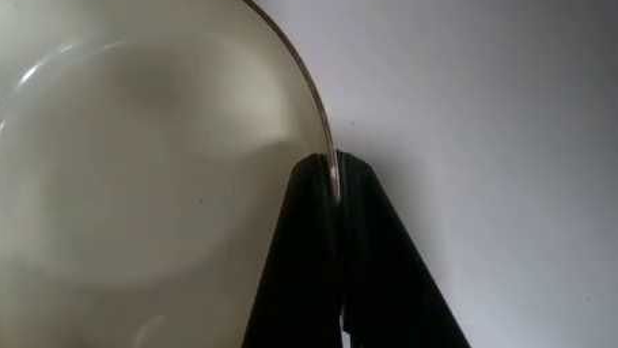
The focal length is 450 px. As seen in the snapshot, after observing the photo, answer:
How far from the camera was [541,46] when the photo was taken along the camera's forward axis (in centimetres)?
14.0

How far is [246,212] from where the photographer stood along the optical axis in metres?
0.143

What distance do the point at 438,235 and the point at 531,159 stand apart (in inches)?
1.43

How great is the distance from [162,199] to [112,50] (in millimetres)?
52

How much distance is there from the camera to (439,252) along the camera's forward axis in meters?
0.135

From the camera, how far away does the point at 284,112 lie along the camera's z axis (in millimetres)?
134

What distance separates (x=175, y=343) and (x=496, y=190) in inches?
4.45

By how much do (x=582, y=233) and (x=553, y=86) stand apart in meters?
0.045

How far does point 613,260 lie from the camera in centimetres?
12.8

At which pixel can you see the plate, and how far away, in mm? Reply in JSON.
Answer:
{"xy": [98, 193], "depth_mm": 150}

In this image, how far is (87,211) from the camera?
151 millimetres

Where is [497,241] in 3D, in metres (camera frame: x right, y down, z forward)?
(0.056, 0.020, 0.133)

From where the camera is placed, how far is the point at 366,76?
147mm

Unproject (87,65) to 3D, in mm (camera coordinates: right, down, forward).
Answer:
(-75, -37, 148)

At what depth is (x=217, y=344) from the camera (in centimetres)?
14.1
